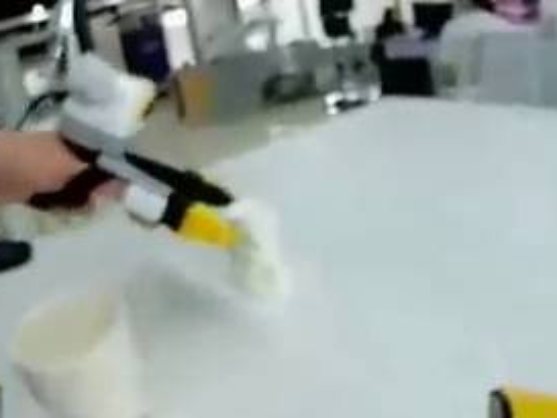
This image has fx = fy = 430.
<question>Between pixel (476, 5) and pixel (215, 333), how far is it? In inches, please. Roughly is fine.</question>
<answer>Estimated: 97 in.</answer>
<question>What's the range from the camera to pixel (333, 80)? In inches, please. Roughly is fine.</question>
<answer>Its depth is about 200 in.</answer>
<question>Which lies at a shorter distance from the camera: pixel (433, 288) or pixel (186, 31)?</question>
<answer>Pixel (433, 288) is closer.</answer>
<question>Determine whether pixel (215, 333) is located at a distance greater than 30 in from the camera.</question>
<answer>No</answer>
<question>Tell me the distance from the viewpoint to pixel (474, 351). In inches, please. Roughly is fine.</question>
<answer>I'd say 11 in.</answer>
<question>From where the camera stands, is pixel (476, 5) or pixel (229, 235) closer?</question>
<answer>Pixel (229, 235) is closer.</answer>
